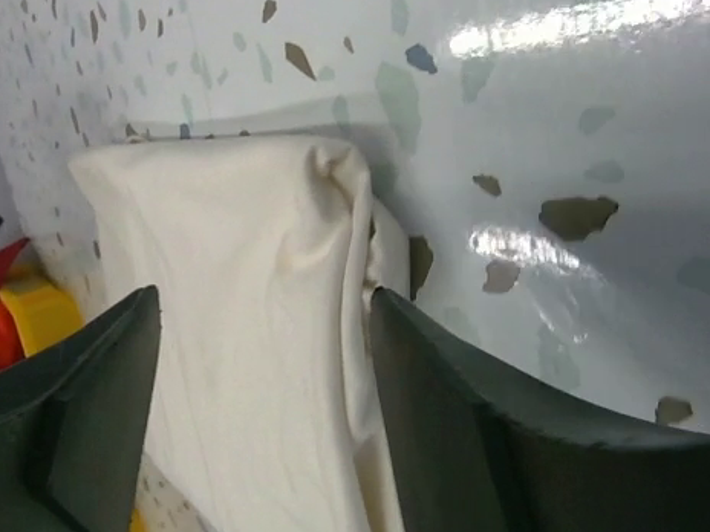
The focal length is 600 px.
Input: Please estimate the fingertips' distance from the cloth at column 265, row 240.
[A] 3 inches [B] 2 inches [C] 6 inches [D] 1 inch
Output: [A] 3 inches
